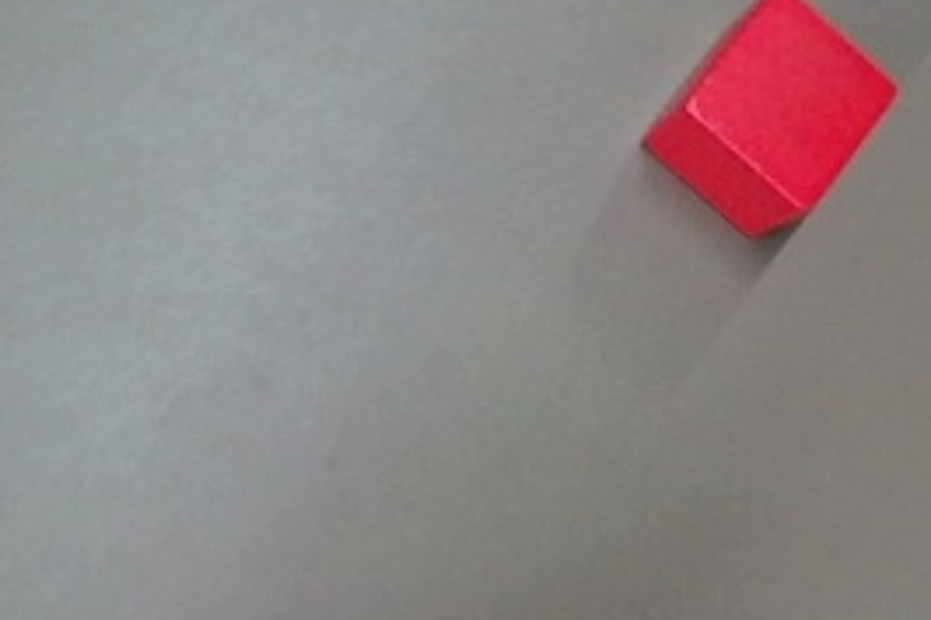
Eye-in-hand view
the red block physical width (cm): 6.1
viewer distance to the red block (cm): 38.7
